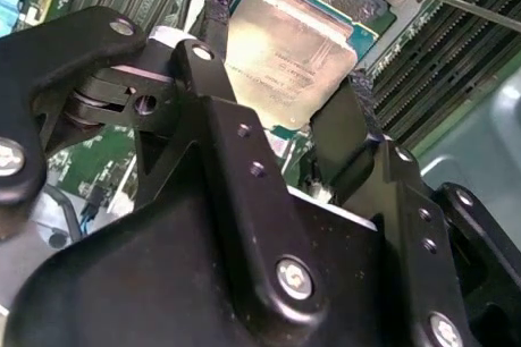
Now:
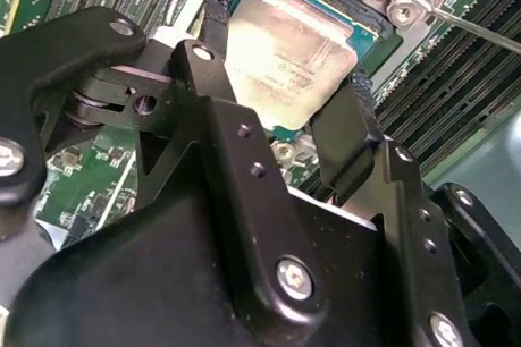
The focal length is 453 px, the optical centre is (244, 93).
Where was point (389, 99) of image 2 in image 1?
[384, 72]
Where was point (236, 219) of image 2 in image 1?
on the gripper
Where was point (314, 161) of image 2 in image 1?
hidden
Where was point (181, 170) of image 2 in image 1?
on the gripper
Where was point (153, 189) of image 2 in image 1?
on the gripper
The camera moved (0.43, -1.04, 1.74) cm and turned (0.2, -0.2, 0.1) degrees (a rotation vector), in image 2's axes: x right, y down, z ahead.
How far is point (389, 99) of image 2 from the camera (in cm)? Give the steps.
Same point in image 1: (384, 72)
Lens distortion: small
With the camera's turn undone = (384, 72) rotated by (-0.2, 0.2, -0.1) degrees = (386, 73)
Disparity in y = 73 - 99 = -26 px
Pixels from centre = 73 - 93 = -20 px
Depth = (focal length * move down - pixels from centre * move ahead) / disparity = (453 * (-1.04) - (-20) * 1.74) / (-26) = (-471.12 - (-34.8)) / (-26) = -436.32 / (-26) = 16.8 cm
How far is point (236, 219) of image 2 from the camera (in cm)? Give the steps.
Same point in image 1: it moves with the camera, so can't triangulate
Depth by eye: about 6.7 cm
